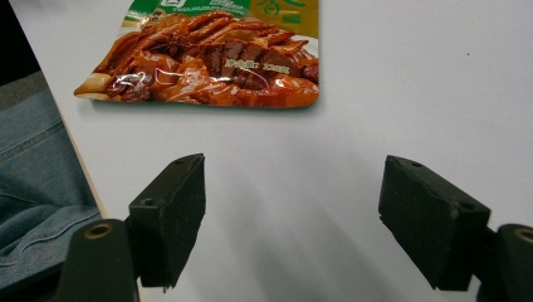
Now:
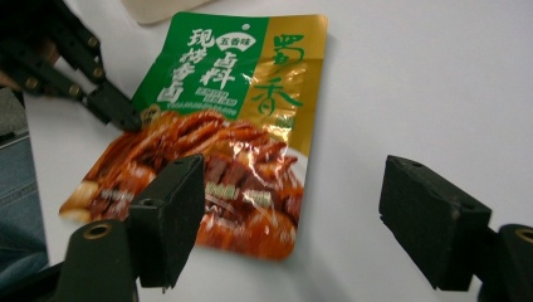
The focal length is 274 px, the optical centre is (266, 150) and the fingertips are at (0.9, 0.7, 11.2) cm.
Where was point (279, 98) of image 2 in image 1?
[282, 2]
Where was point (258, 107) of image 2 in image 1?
[263, 9]
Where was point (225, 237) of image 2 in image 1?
[251, 97]
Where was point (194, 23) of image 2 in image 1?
out of view
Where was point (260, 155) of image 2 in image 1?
[273, 40]
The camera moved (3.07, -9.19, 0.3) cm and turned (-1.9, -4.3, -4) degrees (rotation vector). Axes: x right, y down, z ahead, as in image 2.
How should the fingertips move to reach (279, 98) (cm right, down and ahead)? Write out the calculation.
Same point in image 1: (282, 2)
Lens distortion: small
With the camera's turn undone = (282, 2) rotated by (1.9, 4.3, 4) degrees = (314, -9)
Shift in y = -9 - 98 = -107 px
Pixels from centre = -9 - 150 = -159 px
Depth = (focal length * move down - pixels from centre * move ahead) / shift = (274 * (-9.19) - (-159) * 0.3) / (-107) = (-2518.06 - (-47.7)) / (-107) = -2470.36 / (-107) = 23.1 cm
Right of the camera = (x - centre x) * depth / focal length = (279 - 266) * 23.1 / 274 = 1.1 cm
Down from the camera = (y - centre y) * depth / focal length = (98 - 150) * 23.1 / 274 = -4.4 cm
Offset = (right, down, depth) - fingertips = (1.1, -4.4, 23.1) - (0.9, 0.7, 11.2) = (0.2, -5.1, 11.9) cm
Would closing now pinch that exact spot? no
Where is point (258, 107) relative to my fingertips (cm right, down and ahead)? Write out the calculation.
Same point in image 1: (263, 9)
Lens distortion: small
With the camera's turn undone = (263, 9) rotated by (1.9, 4.3, 4) degrees = (294, -2)
Shift in y = -2 - 107 = -109 px
Pixels from centre = -2 - 150 = -152 px
Depth = (focal length * move down - pixels from centre * move ahead) / shift = (274 * (-9.19) - (-152) * 0.3) / (-109) = (-2518.06 - (-45.6)) / (-109) = -2472.46 / (-109) = 22.7 cm
Right of the camera = (x - centre x) * depth / focal length = (258 - 266) * 22.7 / 274 = -0.7 cm
Down from the camera = (y - centre y) * depth / focal length = (107 - 150) * 22.7 / 274 = -3.6 cm
Offset = (right, down, depth) - fingertips = (-0.7, -3.6, 22.7) - (0.9, 0.7, 11.2) = (-1.6, -4.3, 11.5) cm
Would closing now pinch that exact spot? no
